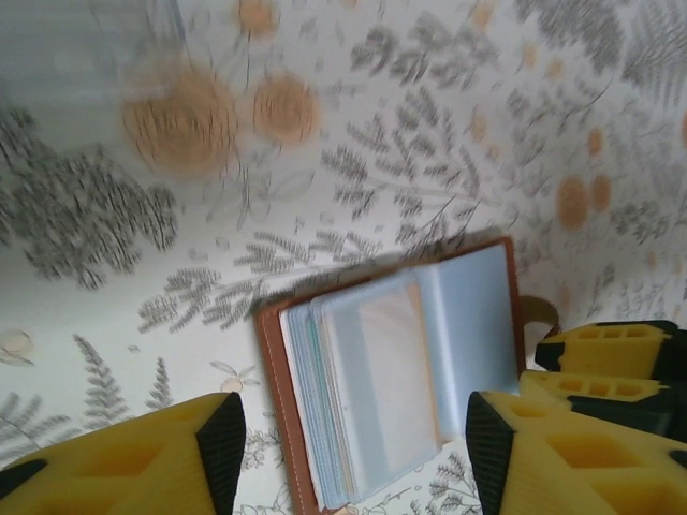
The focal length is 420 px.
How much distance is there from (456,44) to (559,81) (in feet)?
0.325

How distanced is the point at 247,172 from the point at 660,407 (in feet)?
0.631

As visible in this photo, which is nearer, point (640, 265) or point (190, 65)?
point (190, 65)

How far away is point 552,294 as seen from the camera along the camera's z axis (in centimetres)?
28.5

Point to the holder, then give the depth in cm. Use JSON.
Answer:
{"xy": [397, 376], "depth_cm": 19.9}

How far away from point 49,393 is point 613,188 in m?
0.372

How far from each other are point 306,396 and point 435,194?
0.121m

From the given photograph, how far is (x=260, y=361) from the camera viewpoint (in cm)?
17.3

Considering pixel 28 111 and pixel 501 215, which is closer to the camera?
pixel 28 111

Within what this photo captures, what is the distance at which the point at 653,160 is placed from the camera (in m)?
0.359

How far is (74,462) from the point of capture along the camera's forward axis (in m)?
0.063

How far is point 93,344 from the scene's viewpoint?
14.1 centimetres

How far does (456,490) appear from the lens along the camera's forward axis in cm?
24.2

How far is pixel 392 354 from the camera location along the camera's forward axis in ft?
0.644

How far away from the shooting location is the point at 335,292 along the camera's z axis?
18.4 cm

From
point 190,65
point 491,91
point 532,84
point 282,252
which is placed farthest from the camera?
point 532,84

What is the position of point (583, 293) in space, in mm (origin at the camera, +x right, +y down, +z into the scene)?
(175, 26, 307)

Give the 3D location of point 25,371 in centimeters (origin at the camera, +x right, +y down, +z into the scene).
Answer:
(-10.2, 3.6, 13.1)
